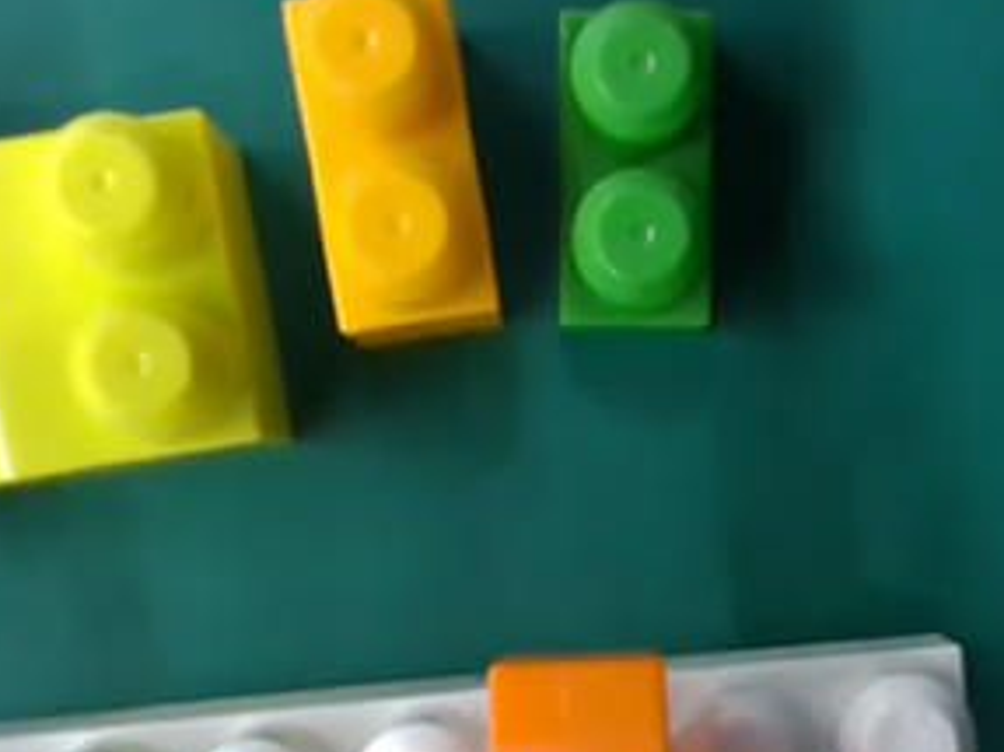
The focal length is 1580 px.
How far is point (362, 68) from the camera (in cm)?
28.0
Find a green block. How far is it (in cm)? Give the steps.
Position in the image: (638, 43)
Opposite edges: (564, 164), (711, 164)
Size in pixels = 711 - 564 = 147 px
Physical size ≈ 3.0 cm
Depth = focal length × physical size / size in pixels = 1580 × 3.0 / 147 = 32.2 cm
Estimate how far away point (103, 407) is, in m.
0.28
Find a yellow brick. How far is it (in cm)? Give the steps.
Position in the image: (365, 26)
Opposite edges: (312, 168), (471, 142)
Size in pixels = √((471 - 312)² + (168 - 142)²) = 161 px
Physical size ≈ 3.0 cm
Depth = focal length × physical size / size in pixels = 1580 × 3.0 / 161 = 29.4 cm
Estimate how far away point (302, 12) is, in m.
0.28
